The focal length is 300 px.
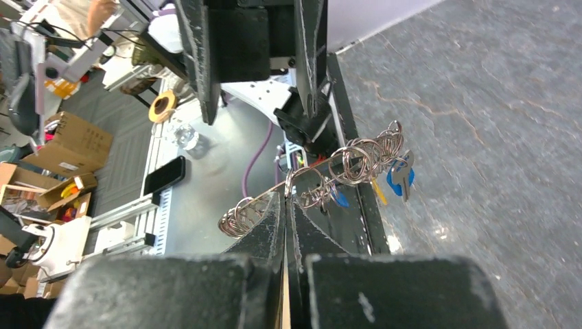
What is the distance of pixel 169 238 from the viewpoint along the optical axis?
27.43 inches

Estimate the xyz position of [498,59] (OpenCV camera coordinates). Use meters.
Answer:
(0.362, -0.183, 0.508)

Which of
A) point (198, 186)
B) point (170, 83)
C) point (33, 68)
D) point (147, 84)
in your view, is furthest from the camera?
point (147, 84)

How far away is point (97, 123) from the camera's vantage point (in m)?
3.19

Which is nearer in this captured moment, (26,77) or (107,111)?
(26,77)

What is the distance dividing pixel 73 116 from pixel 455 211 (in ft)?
10.09

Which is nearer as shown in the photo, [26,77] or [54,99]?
[26,77]

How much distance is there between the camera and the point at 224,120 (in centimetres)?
79.8

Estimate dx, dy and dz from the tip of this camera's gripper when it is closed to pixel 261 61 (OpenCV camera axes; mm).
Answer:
(-19, -94, 67)

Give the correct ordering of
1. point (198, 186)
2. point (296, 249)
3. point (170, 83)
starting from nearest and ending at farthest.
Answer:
point (296, 249)
point (198, 186)
point (170, 83)

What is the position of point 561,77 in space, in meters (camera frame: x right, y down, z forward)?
(0.415, -0.135, 0.448)

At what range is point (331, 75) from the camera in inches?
27.02

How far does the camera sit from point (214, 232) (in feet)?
2.10

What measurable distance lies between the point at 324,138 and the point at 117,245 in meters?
0.59

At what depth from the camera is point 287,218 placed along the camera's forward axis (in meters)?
0.11

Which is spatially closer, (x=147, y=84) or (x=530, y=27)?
(x=530, y=27)

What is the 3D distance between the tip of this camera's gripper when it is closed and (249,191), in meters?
0.50

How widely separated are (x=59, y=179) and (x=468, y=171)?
3.24 metres

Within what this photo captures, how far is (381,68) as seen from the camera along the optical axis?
622 millimetres

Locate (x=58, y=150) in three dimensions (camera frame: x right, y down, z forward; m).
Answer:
(-1.909, -0.121, 2.418)

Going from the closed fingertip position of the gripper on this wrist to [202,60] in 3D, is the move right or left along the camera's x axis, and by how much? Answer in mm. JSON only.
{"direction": "left", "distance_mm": 45}

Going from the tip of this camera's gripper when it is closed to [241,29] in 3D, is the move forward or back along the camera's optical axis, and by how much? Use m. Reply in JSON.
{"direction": "forward", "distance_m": 0.055}

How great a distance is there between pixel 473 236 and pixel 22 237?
0.99m

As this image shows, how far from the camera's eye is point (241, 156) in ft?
2.31

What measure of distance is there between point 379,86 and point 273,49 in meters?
0.44

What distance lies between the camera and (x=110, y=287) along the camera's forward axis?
0.105ft

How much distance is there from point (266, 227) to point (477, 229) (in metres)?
0.42
